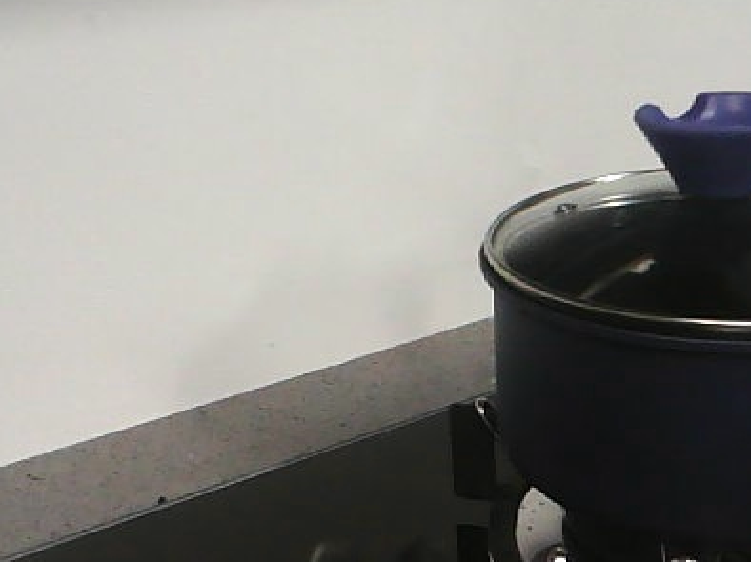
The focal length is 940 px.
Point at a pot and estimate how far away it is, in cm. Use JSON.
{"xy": [727, 374], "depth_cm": 28.0}
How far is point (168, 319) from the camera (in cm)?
53.8
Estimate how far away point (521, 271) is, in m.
0.33
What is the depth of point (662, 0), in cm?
62.2
